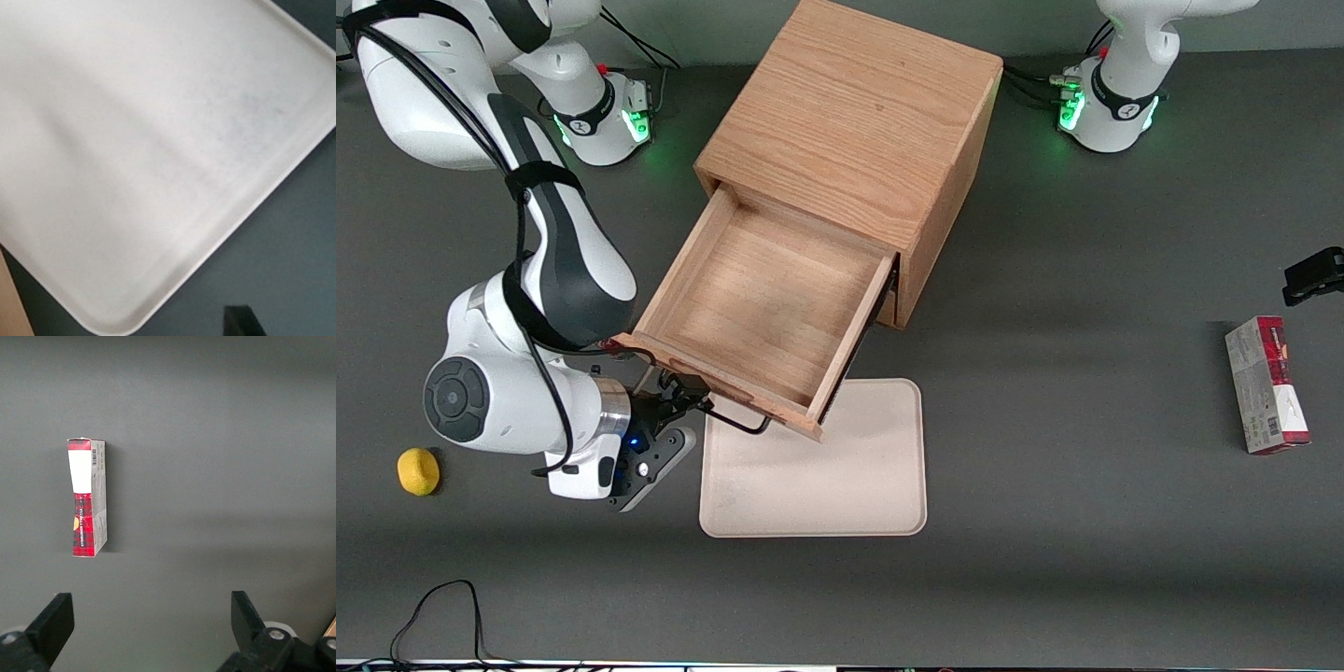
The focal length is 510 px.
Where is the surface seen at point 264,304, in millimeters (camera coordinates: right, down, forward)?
(68, 98, 386)

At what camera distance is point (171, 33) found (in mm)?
373

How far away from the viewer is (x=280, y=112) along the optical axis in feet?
1.206

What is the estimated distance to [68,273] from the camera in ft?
1.327

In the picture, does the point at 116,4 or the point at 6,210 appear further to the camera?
the point at 6,210

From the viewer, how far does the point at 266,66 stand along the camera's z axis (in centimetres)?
36.6

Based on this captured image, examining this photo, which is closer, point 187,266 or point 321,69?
point 321,69

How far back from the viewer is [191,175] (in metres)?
0.382

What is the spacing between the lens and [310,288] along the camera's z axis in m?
0.380

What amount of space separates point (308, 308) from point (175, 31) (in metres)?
0.219

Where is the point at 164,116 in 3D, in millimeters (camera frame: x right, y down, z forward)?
(-4, -39, 380)

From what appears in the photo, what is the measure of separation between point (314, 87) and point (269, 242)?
4.46 inches

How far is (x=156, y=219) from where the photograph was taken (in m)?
0.390

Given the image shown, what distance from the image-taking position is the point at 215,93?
373 millimetres

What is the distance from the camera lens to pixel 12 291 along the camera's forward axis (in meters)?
0.228

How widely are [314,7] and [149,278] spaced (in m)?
0.227

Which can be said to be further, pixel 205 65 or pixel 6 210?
pixel 6 210

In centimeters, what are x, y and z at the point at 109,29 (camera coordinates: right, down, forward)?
(-4.4, -10.4, 38.0)

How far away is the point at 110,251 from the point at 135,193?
1.98 inches

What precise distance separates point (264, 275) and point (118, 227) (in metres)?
0.111

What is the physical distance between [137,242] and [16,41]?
0.604 feet
